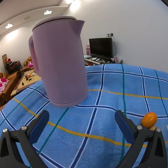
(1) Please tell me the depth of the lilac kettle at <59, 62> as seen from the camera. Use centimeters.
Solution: About 15.7 cm from the camera.
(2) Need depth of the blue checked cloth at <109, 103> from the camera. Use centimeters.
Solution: 19.4 cm, roughly.
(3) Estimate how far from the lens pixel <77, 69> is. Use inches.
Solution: 7.2 in from the camera.
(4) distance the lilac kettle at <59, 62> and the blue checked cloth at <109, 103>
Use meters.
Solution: My estimate is 0.158 m.
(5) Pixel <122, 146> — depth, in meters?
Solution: Its depth is about 0.098 m.
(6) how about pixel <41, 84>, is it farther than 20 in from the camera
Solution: no
